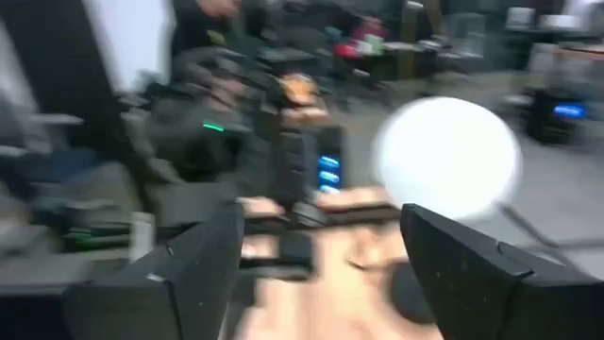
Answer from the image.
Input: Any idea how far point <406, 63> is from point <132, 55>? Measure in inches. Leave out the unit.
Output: 135.0
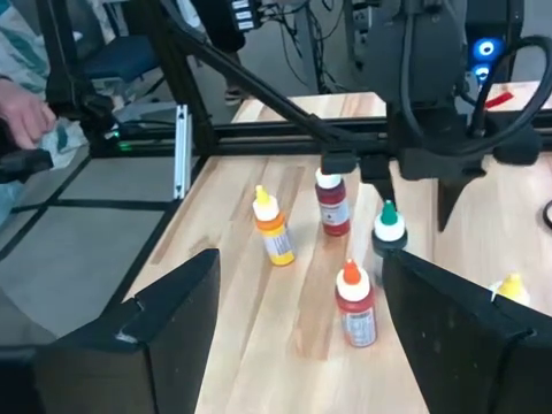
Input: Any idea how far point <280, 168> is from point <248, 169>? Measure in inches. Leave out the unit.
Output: 2.2
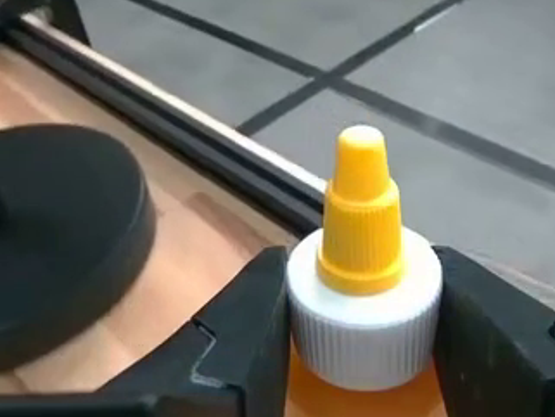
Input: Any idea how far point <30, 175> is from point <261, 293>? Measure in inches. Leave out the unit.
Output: 10.1
